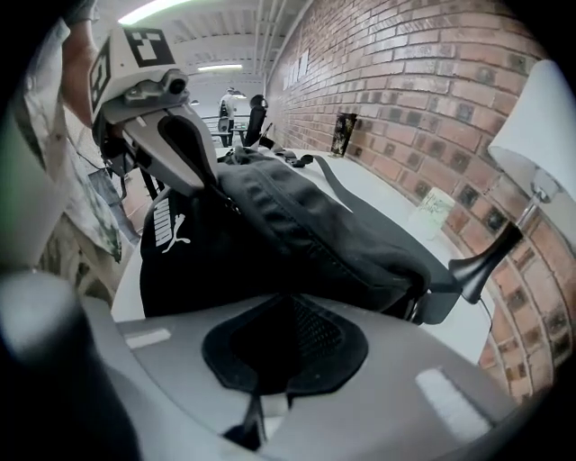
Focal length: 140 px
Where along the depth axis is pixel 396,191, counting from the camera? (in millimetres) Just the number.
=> 366
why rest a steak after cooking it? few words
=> So it keeps its juices
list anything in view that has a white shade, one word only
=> Lamp
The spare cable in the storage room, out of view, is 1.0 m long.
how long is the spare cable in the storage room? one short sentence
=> The spare cable is 1.0 m long.
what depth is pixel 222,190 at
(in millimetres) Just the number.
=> 133
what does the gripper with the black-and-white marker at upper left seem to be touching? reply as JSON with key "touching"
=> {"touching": "black bag"}
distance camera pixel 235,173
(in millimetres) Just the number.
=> 152
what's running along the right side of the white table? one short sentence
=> A brick wall runs along the right side of the white table.
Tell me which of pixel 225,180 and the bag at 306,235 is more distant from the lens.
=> pixel 225,180
